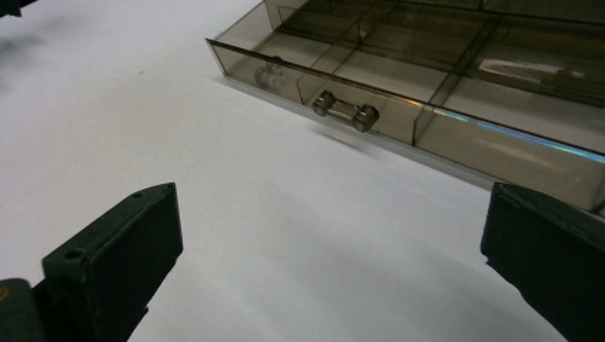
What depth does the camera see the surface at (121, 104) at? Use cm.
23.7 cm

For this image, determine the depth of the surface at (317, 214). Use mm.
142 mm

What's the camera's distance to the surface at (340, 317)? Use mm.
113 mm

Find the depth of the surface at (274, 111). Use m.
0.194 m

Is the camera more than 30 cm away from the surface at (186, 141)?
no

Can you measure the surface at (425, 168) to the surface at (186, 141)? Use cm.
14.0 cm

